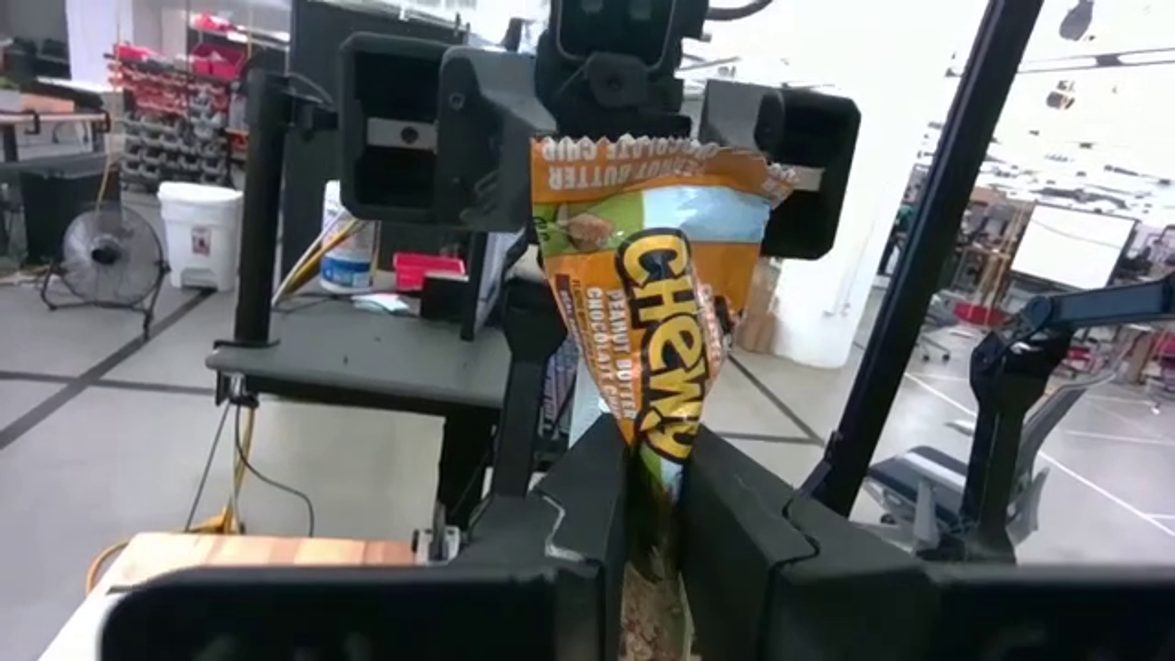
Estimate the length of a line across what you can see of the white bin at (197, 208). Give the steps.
Actual size ≈ 59.4 cm
Edges: (195, 286), (200, 185)
Size in the image = √((200 - 195)² + (286 - 185)²) = 101 px
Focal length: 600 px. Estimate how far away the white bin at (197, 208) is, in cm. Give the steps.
Depth = focal length × actual size / size in the image = 600 × 59.4 / 101 = 352.9 cm
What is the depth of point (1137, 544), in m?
2.91
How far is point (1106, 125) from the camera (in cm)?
389.4
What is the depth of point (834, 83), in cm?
377.7
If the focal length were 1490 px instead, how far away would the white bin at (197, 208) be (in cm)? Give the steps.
Depth = focal length × actual size / size in the image = 1490 × 59.4 / 101 = 876.3 cm
